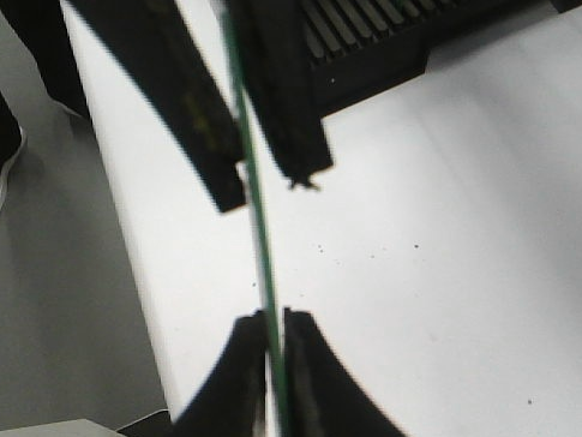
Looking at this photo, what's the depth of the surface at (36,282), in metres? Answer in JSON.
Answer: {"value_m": 1.118}
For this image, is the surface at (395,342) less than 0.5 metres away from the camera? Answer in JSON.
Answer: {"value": true}
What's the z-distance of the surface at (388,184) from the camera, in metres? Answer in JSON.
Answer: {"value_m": 0.299}
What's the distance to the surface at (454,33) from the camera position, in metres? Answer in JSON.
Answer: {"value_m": 0.326}
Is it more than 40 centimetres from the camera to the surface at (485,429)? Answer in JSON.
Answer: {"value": false}
